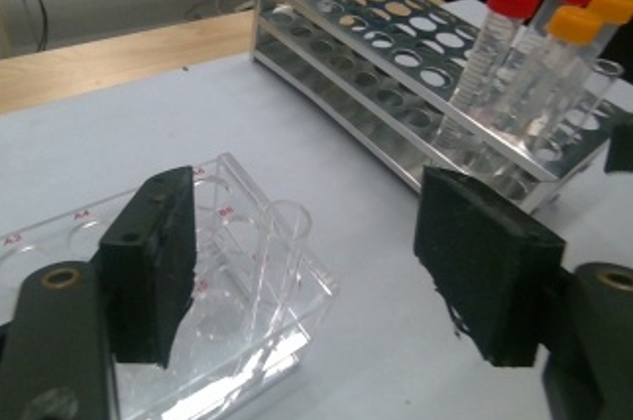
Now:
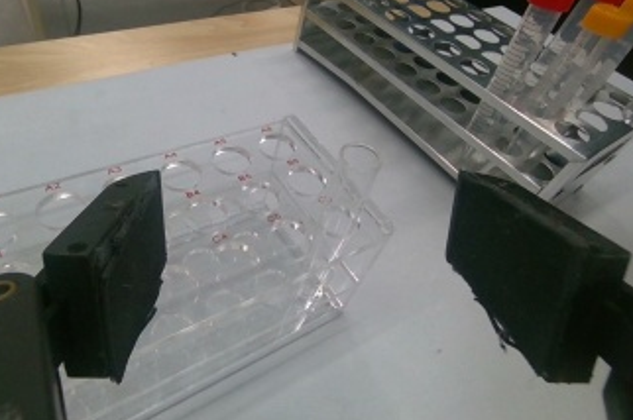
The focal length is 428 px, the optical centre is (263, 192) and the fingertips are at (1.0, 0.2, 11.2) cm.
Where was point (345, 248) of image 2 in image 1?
[283, 315]
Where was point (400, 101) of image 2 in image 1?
[362, 113]
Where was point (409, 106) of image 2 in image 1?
[373, 119]
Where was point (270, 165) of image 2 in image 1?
[202, 216]
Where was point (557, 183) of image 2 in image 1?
[532, 202]
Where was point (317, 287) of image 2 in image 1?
[265, 349]
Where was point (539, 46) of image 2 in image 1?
[506, 48]
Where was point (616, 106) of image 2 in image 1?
[590, 114]
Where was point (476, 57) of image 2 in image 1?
[438, 66]
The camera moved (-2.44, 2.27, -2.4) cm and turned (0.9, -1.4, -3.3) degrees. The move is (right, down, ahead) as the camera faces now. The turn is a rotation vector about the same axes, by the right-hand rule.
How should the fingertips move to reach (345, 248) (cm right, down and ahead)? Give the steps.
Same point in image 1: (283, 315)
Lens distortion: small
Corrected for the turn = (283, 315) rotated by (-0.9, 1.4, 3.3) degrees = (286, 324)
Disparity in y = 324 - 248 = 76 px
Pixels from centre = 324 - 192 = 132 px
Depth = (focal length · move down - pixels from centre · move ahead) / disparity = (428 · 2.27 - 132 · (-2.4)) / 76 = (971.56 - (-316.8)) / 76 = 1288.36 / 76 = 17.0 cm
Right of the camera = (x - centre x) · depth / focal length = (345 - 263) · 17.0 / 428 = 3.3 cm
Down from the camera = (y - centre y) · depth / focal length = (248 - 192) · 17.0 / 428 = 2.2 cm
Offset = (right, down, depth) - fingertips = (3.3, 2.2, 17.0) - (1.0, 0.2, 11.2) = (2.3, 2.0, 5.8) cm
Between the fingers? no
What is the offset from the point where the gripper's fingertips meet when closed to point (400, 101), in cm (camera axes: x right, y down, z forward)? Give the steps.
Same point in image 1: (362, 113)
Lens distortion: small
Corrected for the turn = (362, 113) rotated by (-0.9, 1.4, 3.3) degrees = (377, 126)
Disparity in y = 126 - 101 = 25 px
Pixels from centre = 126 - 192 = -66 px
Depth = (focal length · move down - pixels from centre · move ahead) / disparity = (428 · 2.27 - (-66) · (-2.4)) / 25 = (971.56 - 158.4) / 25 = 813.16 / 25 = 32.5 cm
Right of the camera = (x - centre x) · depth / focal length = (400 - 263) · 32.5 / 428 = 10.4 cm
Down from the camera = (y - centre y) · depth / focal length = (101 - 192) · 32.5 / 428 = -6.9 cm
Offset = (right, down, depth) - fingertips = (10.4, -6.9, 32.5) - (1.0, 0.2, 11.2) = (9.4, -7.1, 21.3) cm
Between the fingers? no
